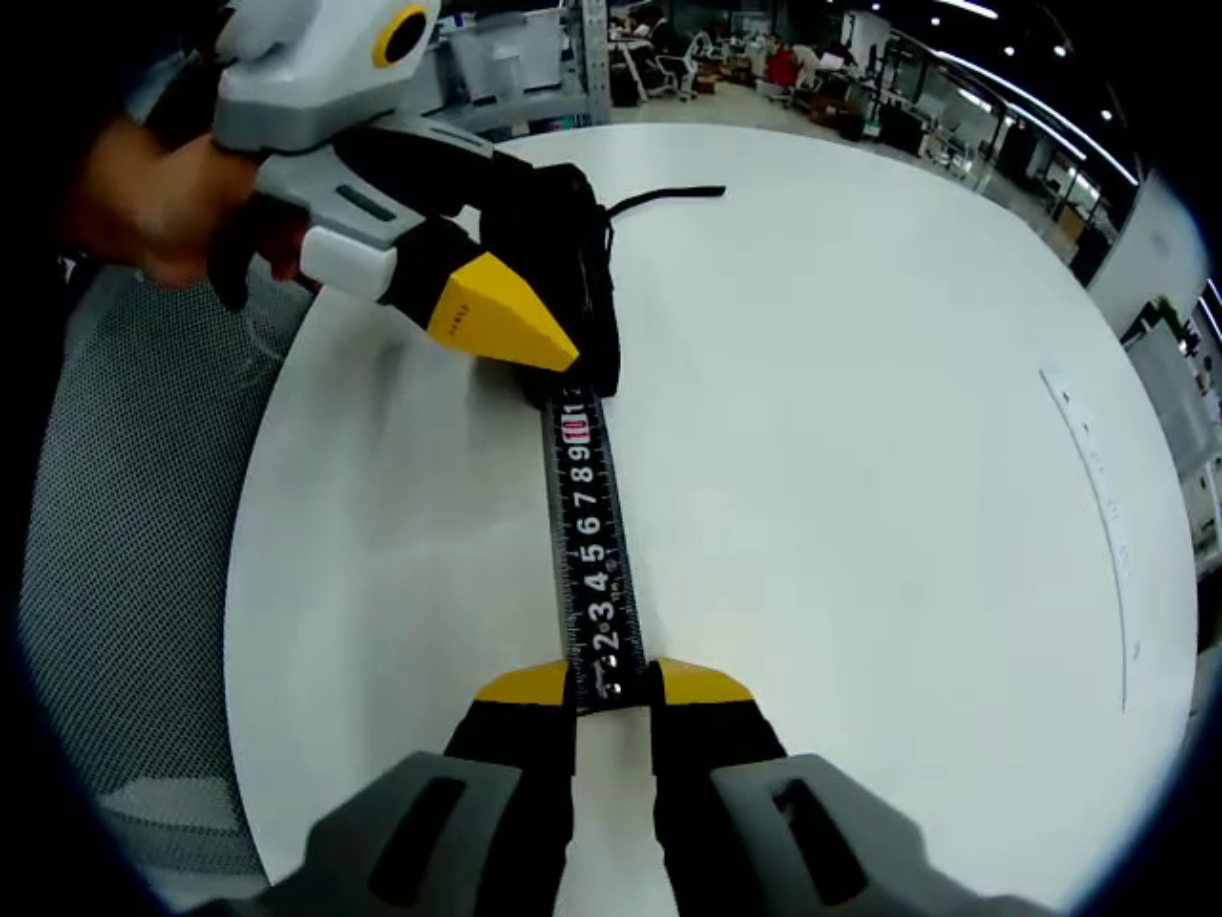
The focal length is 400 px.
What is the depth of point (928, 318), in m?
0.198
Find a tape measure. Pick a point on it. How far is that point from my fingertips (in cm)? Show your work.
Where the fingertips would meet: at (630, 657), depth ≈ 12.5 cm
Tape measure: at (600, 621), depth ≈ 11.4 cm
Forward = object depth − fingertip depth = 11.4 − 12.5 = -1.1 cm
Right of the fingertips ≈ -0.9 cm
Down from the fingertips ≈ -1.8 cm
Total distance = √(forward² + right² + down²) = √((-1.1)² + (-0.9)² + (-1.8)²) = 2.3 cm
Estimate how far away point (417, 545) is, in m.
0.145
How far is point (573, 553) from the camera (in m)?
0.123
